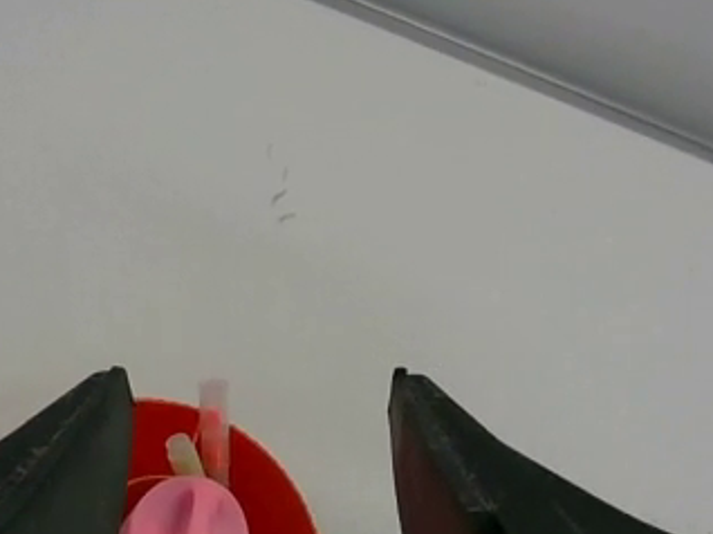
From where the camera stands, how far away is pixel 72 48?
1.899 ft

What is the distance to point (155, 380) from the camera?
476 mm

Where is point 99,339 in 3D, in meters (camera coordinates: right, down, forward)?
(-0.142, 0.040, 0.475)

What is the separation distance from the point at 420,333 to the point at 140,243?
0.615ft

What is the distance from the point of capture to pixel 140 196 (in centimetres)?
53.6

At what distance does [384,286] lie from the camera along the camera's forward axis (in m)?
0.580

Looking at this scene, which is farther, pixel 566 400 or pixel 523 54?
pixel 523 54

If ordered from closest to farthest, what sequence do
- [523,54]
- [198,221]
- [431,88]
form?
[198,221] < [431,88] < [523,54]

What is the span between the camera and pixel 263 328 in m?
0.523

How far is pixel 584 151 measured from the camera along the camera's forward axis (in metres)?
0.754

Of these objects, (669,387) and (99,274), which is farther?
(669,387)

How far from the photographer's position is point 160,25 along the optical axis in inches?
24.63

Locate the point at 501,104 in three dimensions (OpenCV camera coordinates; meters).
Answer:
(0.119, -0.135, 0.741)

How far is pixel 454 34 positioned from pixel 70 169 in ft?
1.301

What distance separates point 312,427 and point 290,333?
0.199 feet

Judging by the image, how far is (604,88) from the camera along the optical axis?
0.876 metres

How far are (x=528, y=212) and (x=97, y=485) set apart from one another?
58.3cm

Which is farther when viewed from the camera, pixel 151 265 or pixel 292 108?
pixel 292 108

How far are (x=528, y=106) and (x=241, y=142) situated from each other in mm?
279

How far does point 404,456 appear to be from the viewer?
136mm

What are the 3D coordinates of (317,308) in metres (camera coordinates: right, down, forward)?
(-0.025, 0.026, 0.549)

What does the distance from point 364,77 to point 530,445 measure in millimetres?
307

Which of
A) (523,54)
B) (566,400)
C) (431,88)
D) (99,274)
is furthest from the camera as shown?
(523,54)
